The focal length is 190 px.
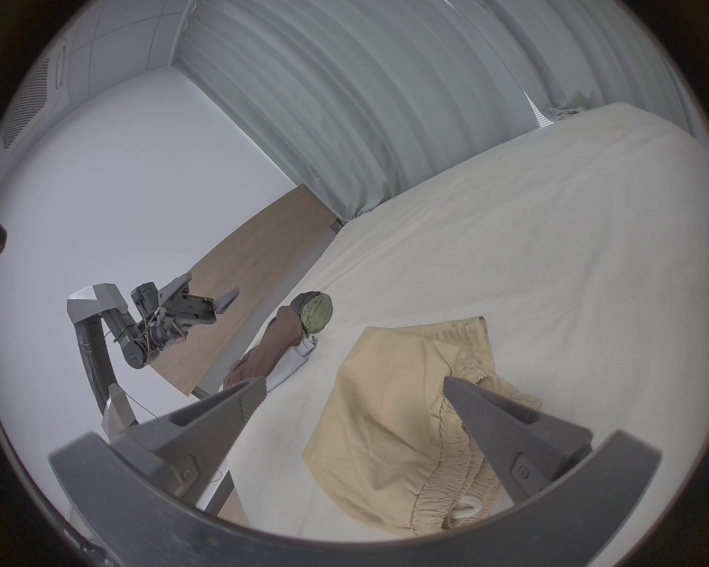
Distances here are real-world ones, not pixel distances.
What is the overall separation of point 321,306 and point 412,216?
0.47 meters

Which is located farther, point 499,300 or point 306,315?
point 306,315

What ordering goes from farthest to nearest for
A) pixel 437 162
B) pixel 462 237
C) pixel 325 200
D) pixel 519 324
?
pixel 325 200
pixel 437 162
pixel 462 237
pixel 519 324

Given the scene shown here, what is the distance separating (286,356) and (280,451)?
24.3 centimetres

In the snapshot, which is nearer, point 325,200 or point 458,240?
point 458,240

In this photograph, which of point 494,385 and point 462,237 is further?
point 462,237

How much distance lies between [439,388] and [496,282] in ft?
0.60

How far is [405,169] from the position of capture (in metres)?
1.02

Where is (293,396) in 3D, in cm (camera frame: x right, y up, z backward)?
(-13.5, -25.0, -38.1)

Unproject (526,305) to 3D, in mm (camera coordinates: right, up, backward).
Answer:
(214, -26, -187)

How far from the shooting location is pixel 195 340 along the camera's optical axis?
2.423 ft

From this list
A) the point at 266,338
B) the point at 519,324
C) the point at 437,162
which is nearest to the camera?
the point at 519,324

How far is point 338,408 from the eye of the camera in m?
0.23

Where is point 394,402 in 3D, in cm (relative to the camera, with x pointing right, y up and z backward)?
(5.0, -14.3, -20.9)

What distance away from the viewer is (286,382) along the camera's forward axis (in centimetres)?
43.8

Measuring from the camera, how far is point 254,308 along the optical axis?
963 millimetres

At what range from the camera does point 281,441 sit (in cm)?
29.0

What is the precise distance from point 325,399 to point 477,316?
11.41 inches

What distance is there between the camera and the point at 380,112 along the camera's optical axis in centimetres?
81.6

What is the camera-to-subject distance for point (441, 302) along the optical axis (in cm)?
29.9

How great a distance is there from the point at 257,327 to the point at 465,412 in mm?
1065

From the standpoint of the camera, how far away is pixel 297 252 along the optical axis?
1.21 meters

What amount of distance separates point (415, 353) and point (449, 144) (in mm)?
1108
